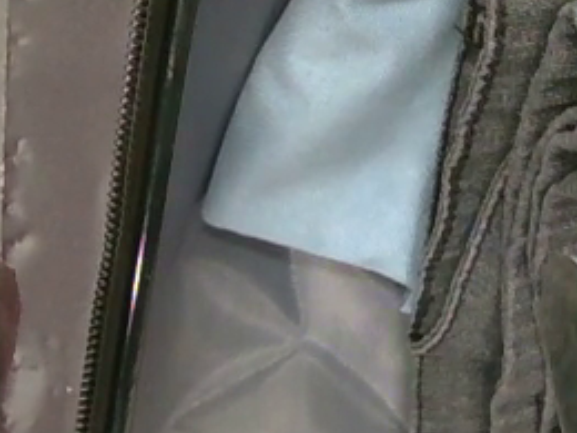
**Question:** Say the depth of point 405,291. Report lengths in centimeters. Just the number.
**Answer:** 24.8

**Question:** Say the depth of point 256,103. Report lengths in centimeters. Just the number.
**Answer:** 20.5

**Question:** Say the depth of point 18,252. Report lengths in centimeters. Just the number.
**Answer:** 26.4

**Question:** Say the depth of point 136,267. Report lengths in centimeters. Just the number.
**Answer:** 15.5

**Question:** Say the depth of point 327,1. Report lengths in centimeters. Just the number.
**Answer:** 19.0

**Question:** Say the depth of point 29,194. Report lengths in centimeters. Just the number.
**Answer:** 25.8

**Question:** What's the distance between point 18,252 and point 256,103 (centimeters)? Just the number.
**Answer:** 10.1

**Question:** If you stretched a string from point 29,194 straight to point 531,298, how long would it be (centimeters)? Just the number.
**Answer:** 14.6

